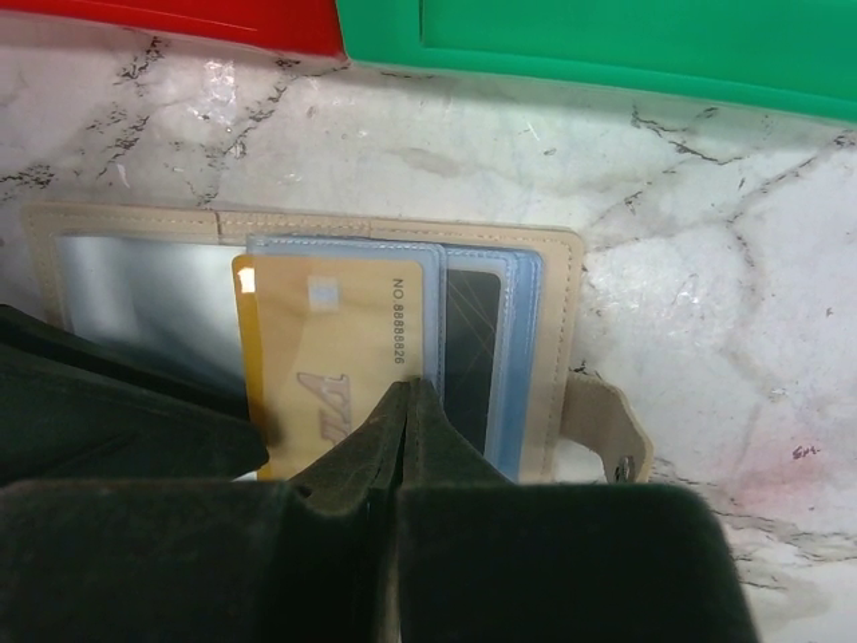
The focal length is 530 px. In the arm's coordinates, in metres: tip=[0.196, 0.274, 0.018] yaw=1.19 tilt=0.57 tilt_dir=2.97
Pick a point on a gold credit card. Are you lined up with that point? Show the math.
Gold credit card: at (331, 327)
Going straight down, the gripper lands at: (417, 375)
Offset right in the picture ≈ -0.023 m
Offset up in the picture ≈ 0.018 m
Picture right, in the arm's axes = (cos(yaw), sin(yaw)) = (cos(1.19), sin(1.19)) = (0.372, 0.928)
Picture up, in the arm's axes = (-sin(yaw), cos(yaw)) = (-0.928, 0.372)
Move = offset right · picture right + offset up · picture up = -0.023 · (0.372, 0.928) + 0.018 · (-0.928, 0.372) = (-0.025, -0.015) m
New position = tip + move = (0.196, 0.274) + (-0.025, -0.015) = (0.171, 0.259) m
Length of the move = √((-0.025)² + (-0.015)²) = 0.029 m
Lined up (within 0.02 m)? 0.029 ≥ 0.02, so no
